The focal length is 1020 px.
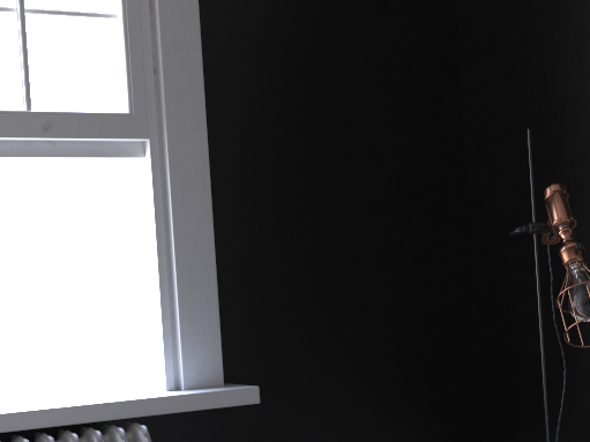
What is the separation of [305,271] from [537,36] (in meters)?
1.39

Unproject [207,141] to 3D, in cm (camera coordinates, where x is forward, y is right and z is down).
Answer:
(411, -35, -31)

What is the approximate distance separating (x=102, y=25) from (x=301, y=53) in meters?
0.94

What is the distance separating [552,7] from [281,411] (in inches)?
79.4

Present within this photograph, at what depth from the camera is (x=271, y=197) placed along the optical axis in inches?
173

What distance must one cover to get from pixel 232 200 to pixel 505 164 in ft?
4.14

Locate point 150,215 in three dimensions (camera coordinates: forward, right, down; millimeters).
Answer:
(4022, -569, -24)

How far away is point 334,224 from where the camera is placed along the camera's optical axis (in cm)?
453

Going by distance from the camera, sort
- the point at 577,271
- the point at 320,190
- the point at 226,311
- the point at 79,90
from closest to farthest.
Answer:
the point at 577,271, the point at 79,90, the point at 226,311, the point at 320,190

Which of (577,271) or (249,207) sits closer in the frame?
(577,271)

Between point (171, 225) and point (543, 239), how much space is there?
1392 mm

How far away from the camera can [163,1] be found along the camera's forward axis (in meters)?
4.07

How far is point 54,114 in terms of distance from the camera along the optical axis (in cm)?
383

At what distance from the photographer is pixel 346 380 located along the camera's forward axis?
14.7ft

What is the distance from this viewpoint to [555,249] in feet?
14.5

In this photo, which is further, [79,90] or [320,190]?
[320,190]

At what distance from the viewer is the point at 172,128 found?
403 cm

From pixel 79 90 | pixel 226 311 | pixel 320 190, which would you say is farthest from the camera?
pixel 320 190

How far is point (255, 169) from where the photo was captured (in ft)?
14.3

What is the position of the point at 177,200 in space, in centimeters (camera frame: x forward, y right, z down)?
(401, -46, -8)

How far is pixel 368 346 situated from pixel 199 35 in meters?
1.53

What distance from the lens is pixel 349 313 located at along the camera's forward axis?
178 inches

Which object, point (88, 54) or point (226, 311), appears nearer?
point (88, 54)
